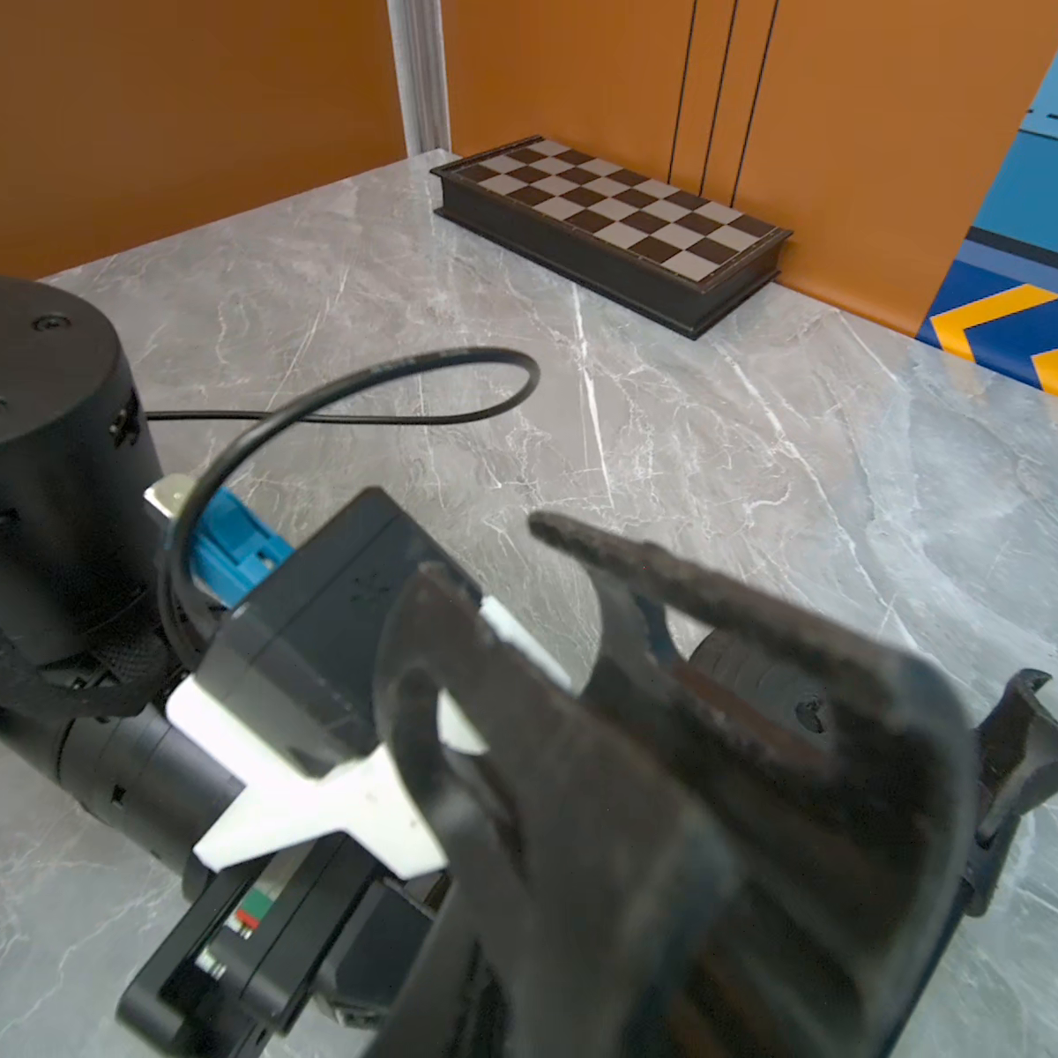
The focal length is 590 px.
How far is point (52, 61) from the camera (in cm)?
46.2
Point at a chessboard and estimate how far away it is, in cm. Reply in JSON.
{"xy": [650, 244], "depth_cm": 50.1}
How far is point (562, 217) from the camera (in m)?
0.525
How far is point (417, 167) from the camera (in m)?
0.680
